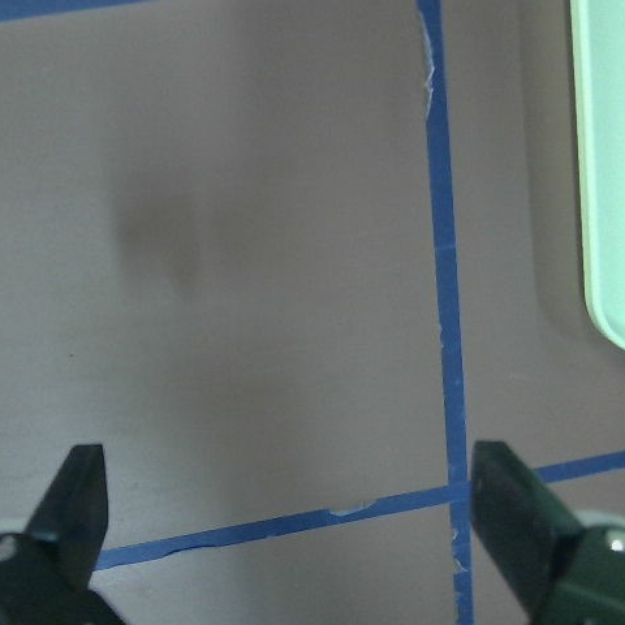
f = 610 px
the smooth mint-green tray at (x=611, y=29) along-axis offset from the fingertips	0.12 meters.
the smooth mint-green tray at (x=611, y=29) offset left or right of the gripper	Right: 0.14 meters.
the smooth mint-green tray at (x=611, y=29) vert. offset from the tool axis, wrist cam	Up: 0.13 meters.
